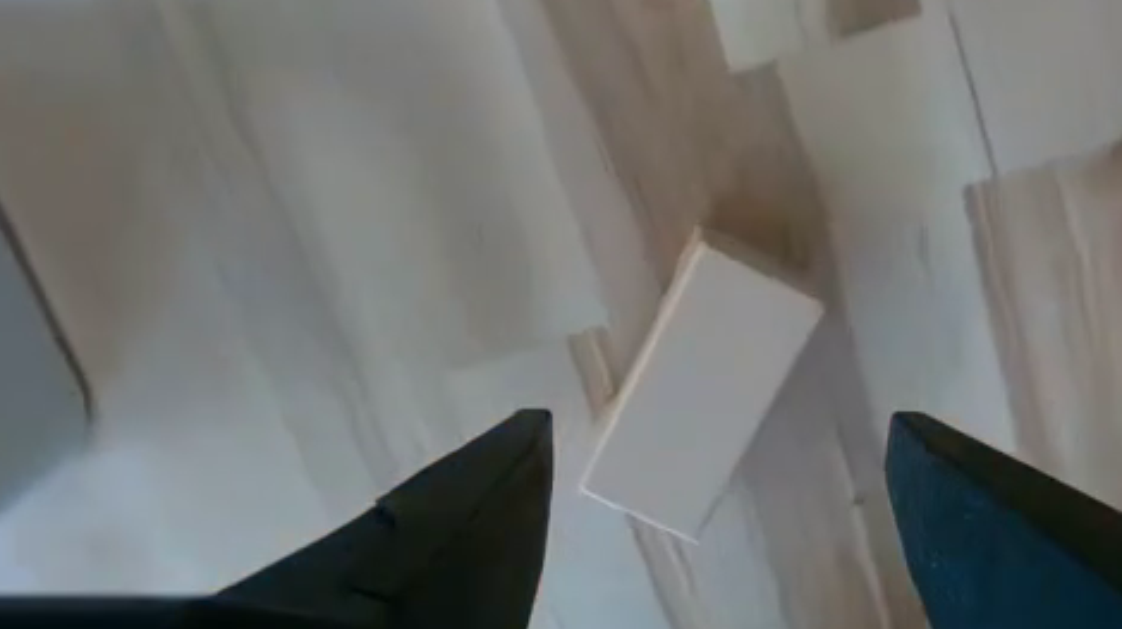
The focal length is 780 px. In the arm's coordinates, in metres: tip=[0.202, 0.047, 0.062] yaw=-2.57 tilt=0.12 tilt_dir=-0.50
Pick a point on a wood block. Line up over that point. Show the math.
Wood block: at (735, 324)
Going straight down, the gripper lands at: (727, 345)
Error right in the image ≈ 0.002 m
Error up in the image ≈ 0.005 m
Image right, in the arm's axes = (cos(yaw), sin(yaw)) = (cos(-2.57), sin(-2.57)) = (-0.841, -0.541)
Image up, in the arm's axes = (-sin(yaw), cos(yaw)) = (0.541, -0.841)
Move = error right · image right + error up · image up = 0.002 · (-0.841, -0.541) + 0.005 · (0.541, -0.841) = (0.001, -0.005) m
New position = tip + move = (0.202, 0.047) + (0.001, -0.005) = (0.203, 0.042) m
Length of the move = √(0.001² + (-0.005)²) = 0.005 m
Already lined up (within 0.02 m)? 0.005 < 0.02, so yes
